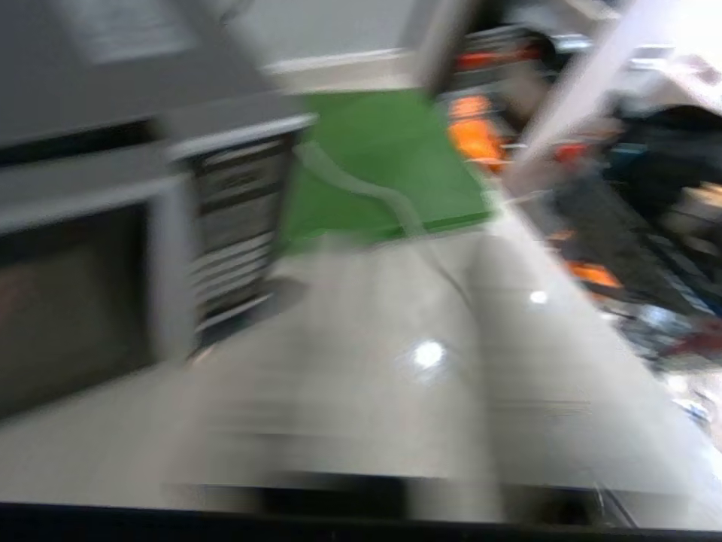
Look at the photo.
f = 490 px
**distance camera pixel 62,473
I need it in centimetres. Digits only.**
42.2

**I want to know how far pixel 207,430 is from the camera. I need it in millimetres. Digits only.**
479

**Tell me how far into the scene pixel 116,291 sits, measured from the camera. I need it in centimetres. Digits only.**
34.4

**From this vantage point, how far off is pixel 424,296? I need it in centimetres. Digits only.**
66.1

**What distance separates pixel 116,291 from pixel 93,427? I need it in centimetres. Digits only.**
18.8

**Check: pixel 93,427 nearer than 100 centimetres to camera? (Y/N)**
Y

